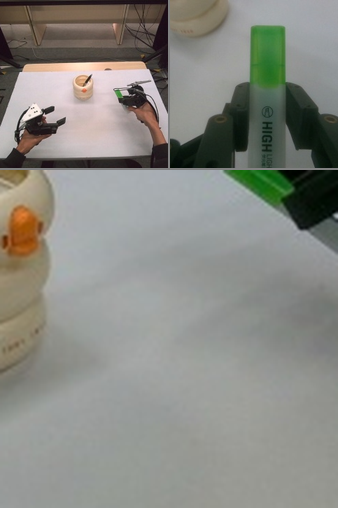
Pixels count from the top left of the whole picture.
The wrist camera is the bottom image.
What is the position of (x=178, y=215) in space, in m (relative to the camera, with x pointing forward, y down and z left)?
(0.525, -0.108, -0.007)

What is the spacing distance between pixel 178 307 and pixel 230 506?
165 mm

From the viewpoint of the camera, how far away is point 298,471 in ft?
0.966

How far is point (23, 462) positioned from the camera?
26.4 centimetres

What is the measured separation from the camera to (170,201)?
1.787 ft

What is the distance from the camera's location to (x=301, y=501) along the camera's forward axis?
0.915 ft

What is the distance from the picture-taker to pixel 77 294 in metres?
0.391

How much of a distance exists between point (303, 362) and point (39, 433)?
0.175m

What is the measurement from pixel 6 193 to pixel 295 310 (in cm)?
23.3

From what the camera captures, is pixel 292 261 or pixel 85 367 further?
pixel 292 261

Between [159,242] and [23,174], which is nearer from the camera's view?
[23,174]

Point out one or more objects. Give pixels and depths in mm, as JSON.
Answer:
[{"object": "highlighter", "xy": [260, 179], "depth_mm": 355}]

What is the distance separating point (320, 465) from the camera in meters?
0.301

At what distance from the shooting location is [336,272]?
1.586 feet

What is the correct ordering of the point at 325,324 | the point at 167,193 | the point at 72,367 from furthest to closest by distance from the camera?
the point at 167,193, the point at 325,324, the point at 72,367

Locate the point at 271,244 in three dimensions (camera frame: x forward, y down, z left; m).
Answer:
(0.505, -0.078, -0.084)

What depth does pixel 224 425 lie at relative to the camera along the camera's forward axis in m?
0.313

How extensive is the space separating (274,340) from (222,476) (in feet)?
0.426
